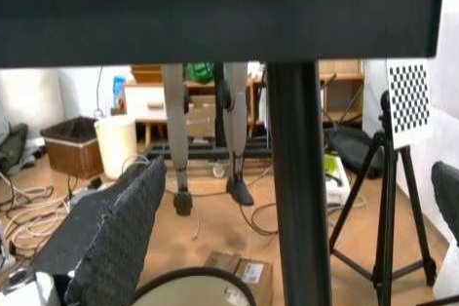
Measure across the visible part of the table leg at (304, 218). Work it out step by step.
Physical size ≈ 4.4 cm
Opposite edges: (278, 220), (326, 217)
Apparent size = √((326 − 278)² + (220 − 217)²) = 48 px
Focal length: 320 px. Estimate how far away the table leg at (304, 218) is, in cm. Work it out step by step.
Distance from the camera = focal length × physical size ÷ apparent size = 320 × 4.4 ÷ 48 = 29.3 cm
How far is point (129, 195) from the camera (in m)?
0.09
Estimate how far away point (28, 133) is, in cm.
234.8
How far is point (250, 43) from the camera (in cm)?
19.0
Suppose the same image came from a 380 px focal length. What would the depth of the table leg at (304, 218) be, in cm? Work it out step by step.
Distance from the camera = focal length × physical size ÷ apparent size = 380 × 4.4 ÷ 48 = 34.8 cm
